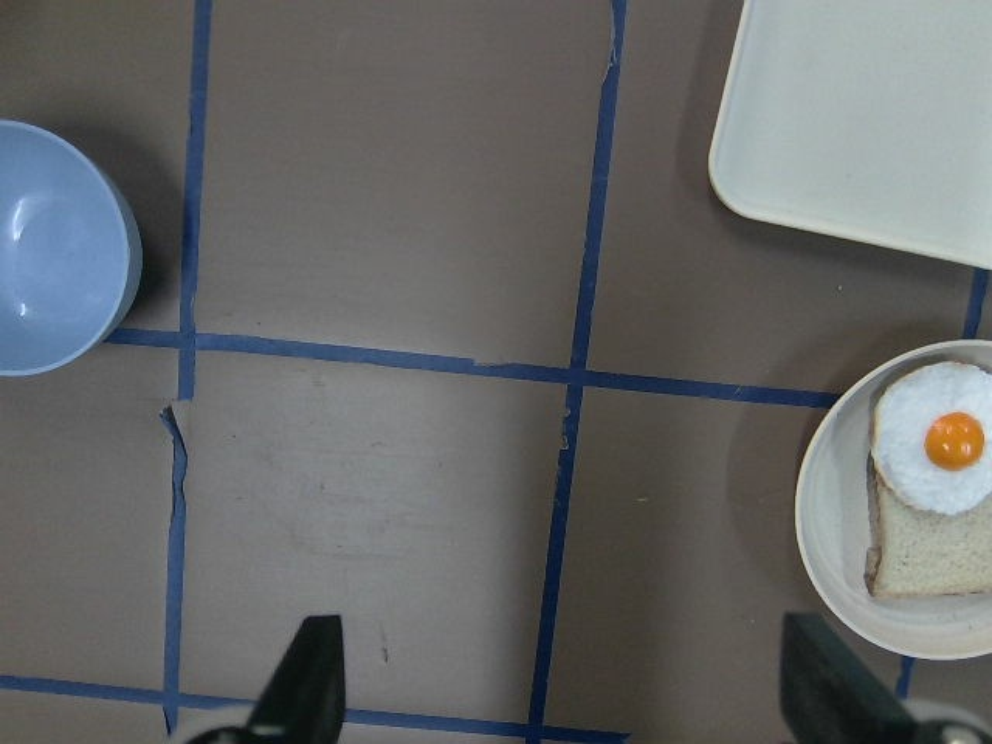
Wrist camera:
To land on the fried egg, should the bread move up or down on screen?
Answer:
up
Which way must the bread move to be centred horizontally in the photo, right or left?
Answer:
left
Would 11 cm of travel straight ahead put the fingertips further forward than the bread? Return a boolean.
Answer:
false
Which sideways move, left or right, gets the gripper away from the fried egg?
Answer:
left
